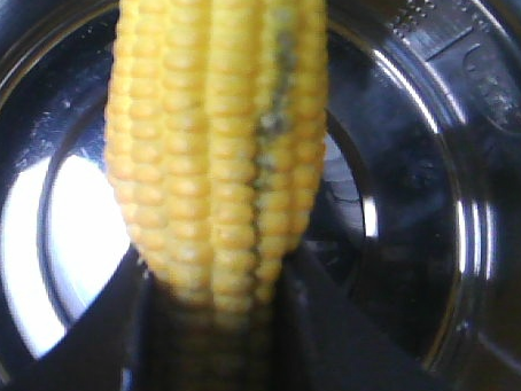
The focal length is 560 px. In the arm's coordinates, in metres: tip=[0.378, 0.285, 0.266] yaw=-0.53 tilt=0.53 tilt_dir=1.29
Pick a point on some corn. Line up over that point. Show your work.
Corn: pixel (219, 90)
Where the gripper would land: (202, 273)
Gap right in the image ~ 0.008 m
Gap up in the image ~ 0.032 m
Image right, in the arm's axes = (cos(yaw), sin(yaw)) = (cos(-0.53), sin(-0.53)) = (0.863, -0.506)
Image up, in the arm's axes = (-sin(yaw), cos(yaw)) = (0.506, 0.863)
Move = gap right * image right + gap up * image up = 0.008 * (0.863, -0.506) + 0.032 * (0.506, 0.863) = (0.023, 0.024) m
New position = tip + move = (0.378, 0.285) + (0.023, 0.024) = (0.401, 0.309) m
Distance to move = sqrt(0.023**2 + 0.024**2) = 0.033 m
Lined up before the move (within 0.02 m)? 0.033 >= 0.02, so no
